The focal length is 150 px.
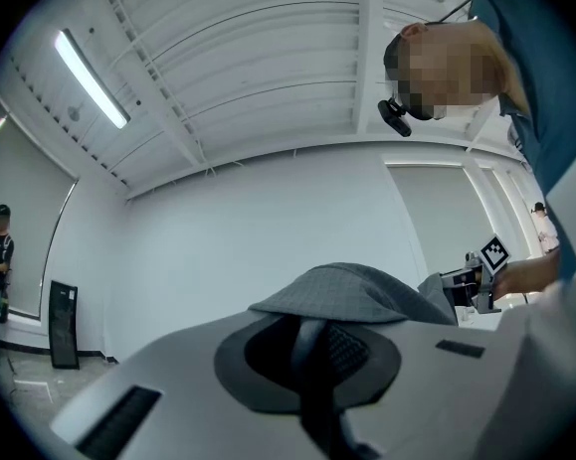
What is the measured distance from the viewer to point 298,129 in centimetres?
146.2

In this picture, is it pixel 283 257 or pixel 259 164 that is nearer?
pixel 283 257

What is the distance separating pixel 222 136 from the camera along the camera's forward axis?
1499mm

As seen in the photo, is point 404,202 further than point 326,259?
Yes

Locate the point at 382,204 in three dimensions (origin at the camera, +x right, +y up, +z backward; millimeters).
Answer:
(846, 229, -1189)

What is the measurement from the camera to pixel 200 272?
1293 mm

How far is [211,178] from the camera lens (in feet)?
5.731

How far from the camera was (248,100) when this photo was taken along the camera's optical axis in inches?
45.57

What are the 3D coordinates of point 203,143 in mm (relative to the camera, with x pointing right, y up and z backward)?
(-1044, 1040, -1548)

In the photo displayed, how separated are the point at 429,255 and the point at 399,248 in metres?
0.448

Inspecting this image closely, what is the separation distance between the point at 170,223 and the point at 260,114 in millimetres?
1632

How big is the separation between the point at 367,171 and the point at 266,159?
3.772ft

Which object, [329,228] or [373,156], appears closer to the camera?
[329,228]

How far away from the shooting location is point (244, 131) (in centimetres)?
147.2

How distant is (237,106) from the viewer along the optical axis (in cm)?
120.1

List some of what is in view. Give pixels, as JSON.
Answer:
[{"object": "fabric", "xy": [360, 291]}]

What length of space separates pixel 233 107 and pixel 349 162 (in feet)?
4.382

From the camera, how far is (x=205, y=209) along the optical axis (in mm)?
1569
